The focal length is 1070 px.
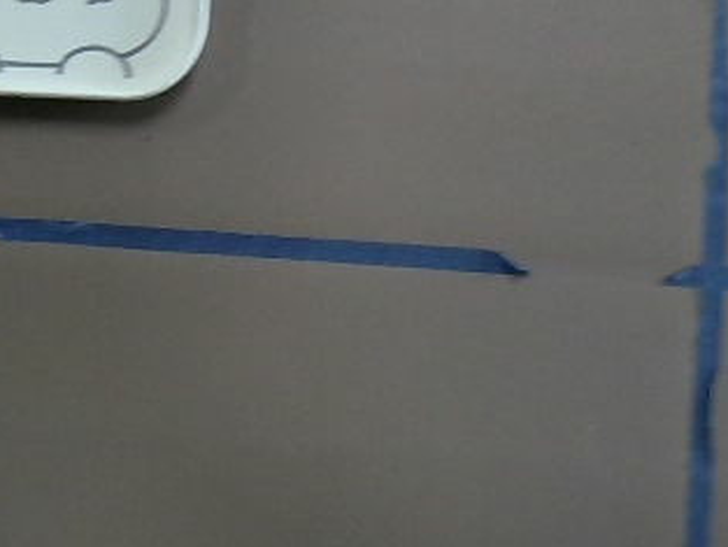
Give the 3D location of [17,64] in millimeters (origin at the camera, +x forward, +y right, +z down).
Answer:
(446, -146, -89)

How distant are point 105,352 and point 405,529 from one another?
144mm

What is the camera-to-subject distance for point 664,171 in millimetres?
459

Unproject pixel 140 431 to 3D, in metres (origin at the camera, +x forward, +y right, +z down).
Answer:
(0.438, -0.093, 0.066)

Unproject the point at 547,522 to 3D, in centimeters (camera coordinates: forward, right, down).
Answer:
(44.4, 7.4, 10.1)

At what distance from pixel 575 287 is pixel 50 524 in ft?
0.781

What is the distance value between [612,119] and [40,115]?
238 mm

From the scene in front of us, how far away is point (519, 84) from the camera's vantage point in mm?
459

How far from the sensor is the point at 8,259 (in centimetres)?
44.1

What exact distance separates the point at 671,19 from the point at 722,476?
0.187m

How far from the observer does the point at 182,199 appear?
1.466ft

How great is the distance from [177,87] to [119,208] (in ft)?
0.185

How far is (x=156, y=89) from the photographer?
0.441 meters

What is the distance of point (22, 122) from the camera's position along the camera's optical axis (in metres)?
0.446

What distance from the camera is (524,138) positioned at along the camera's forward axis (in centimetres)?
45.7

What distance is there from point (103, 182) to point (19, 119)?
45 millimetres

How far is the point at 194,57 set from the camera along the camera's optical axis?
0.445m

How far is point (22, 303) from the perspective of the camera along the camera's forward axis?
43.9cm
